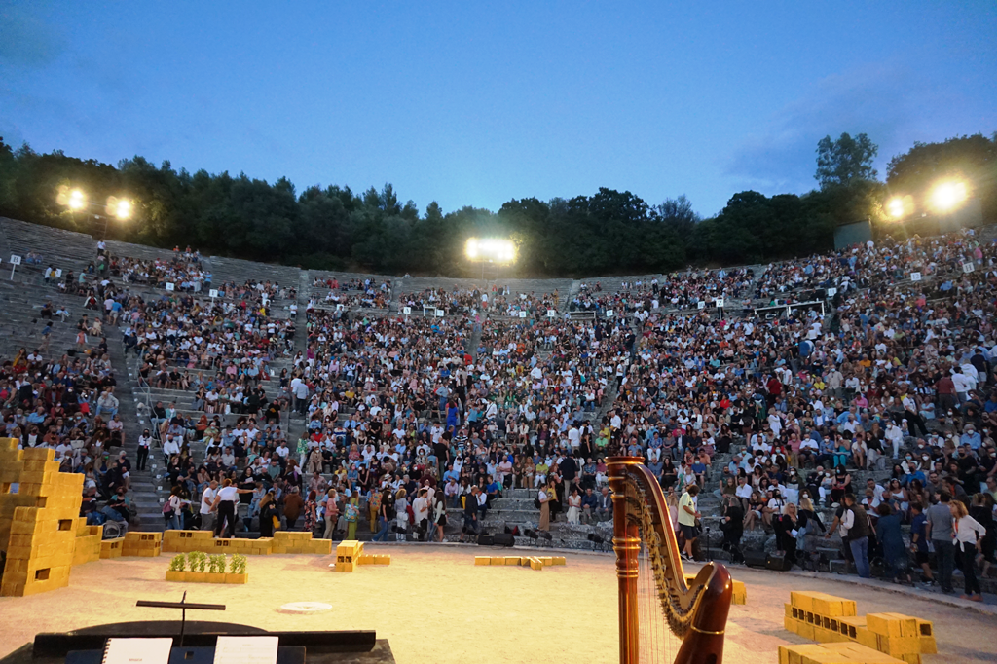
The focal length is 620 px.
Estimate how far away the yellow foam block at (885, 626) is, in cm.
558.2
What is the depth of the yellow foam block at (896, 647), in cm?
551.6
